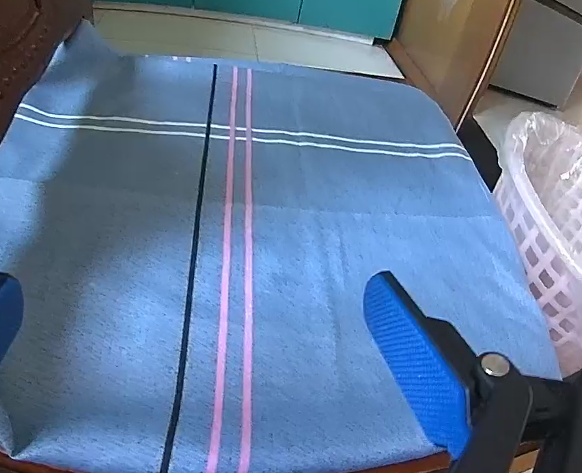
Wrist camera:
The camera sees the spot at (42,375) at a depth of 0.178 m.
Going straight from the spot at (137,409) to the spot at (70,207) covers 0.145 m.
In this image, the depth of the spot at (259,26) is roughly 1.476 m.
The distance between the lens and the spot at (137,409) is 0.183 m.
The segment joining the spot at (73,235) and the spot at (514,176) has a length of 0.338 m.
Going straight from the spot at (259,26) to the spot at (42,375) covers 1.568 m.
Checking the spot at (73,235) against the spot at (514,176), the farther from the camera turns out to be the spot at (514,176).
